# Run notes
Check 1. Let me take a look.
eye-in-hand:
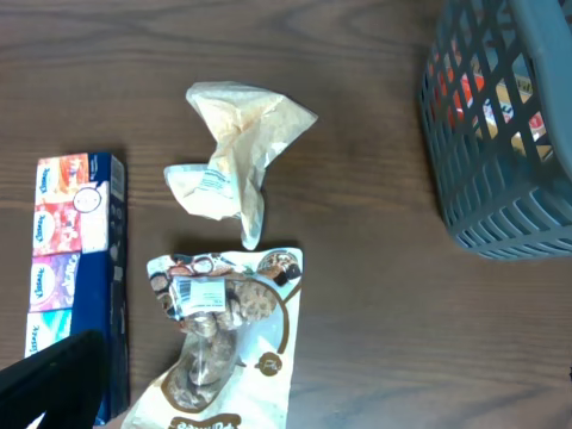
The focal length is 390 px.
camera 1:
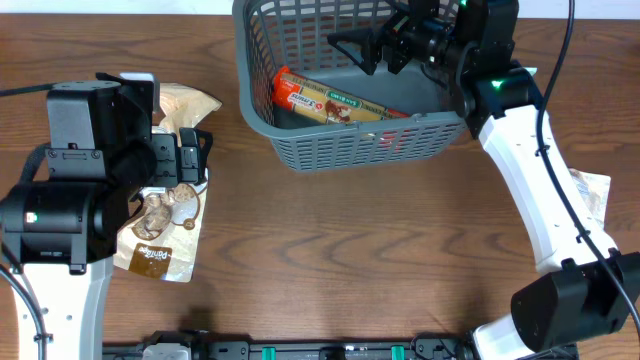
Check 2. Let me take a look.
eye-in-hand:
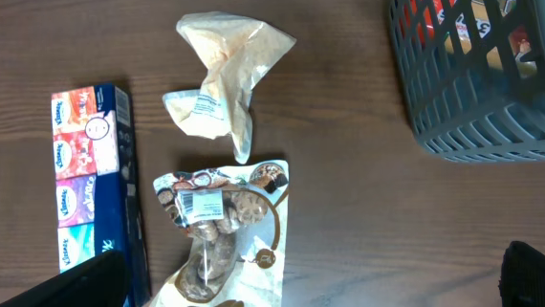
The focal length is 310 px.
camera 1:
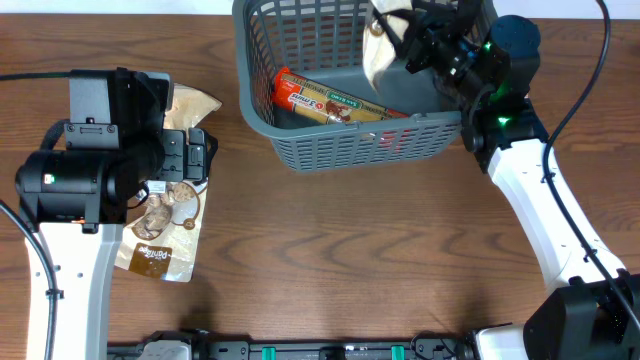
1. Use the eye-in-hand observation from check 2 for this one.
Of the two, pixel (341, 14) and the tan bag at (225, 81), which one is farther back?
pixel (341, 14)
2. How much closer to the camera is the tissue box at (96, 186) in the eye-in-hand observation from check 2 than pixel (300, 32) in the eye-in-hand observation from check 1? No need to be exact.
0.15 meters
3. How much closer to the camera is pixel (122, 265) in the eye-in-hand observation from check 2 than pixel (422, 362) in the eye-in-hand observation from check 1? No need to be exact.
0.30 meters
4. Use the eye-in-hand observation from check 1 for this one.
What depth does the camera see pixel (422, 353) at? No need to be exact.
0.39 meters
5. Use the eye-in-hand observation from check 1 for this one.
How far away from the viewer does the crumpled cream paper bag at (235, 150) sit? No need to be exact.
0.40 meters
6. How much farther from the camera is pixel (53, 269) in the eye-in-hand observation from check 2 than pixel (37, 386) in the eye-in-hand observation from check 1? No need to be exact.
0.32 meters
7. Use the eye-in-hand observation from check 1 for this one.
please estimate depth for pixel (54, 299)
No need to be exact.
0.36 meters
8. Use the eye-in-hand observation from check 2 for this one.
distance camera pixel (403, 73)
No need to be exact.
0.35 meters
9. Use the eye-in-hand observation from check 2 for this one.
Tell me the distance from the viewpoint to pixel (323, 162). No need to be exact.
0.39 meters
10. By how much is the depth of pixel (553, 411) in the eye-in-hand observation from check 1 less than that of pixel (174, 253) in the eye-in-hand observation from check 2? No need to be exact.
0.31 meters
